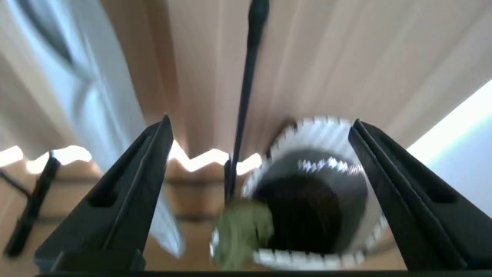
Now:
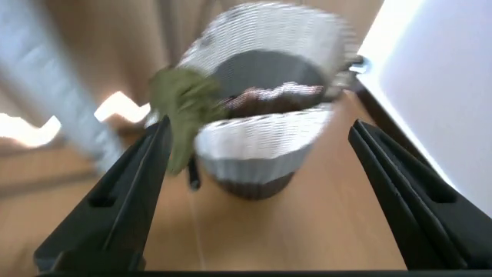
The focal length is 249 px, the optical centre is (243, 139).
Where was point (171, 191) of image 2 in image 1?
[207, 248]
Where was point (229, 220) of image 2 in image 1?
out of view
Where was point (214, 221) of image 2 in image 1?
out of view
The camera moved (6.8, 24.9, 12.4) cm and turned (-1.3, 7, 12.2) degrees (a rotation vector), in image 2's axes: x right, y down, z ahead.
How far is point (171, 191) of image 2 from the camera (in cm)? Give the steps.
Same point in image 1: (207, 248)
Lens distortion: small
With the camera's turn undone = (207, 248) rotated by (1.3, -7, -12.2) degrees = (200, 252)
Parallax in y = 252 − 191 = 61 px
Pixels from centre = 252 − 139 = 113 px
Depth = (focal length × move down − pixels from centre × move ahead) / parallax = (249 × 24.9 − 113 × 12.4) / 61 = (6200.1 − 1401.2) / 61 = 4798.9 / 61 = 78.7 cm
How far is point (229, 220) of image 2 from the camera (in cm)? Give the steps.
Same point in image 1: out of view, so can't triangulate
Depth ≈ 75.6 cm
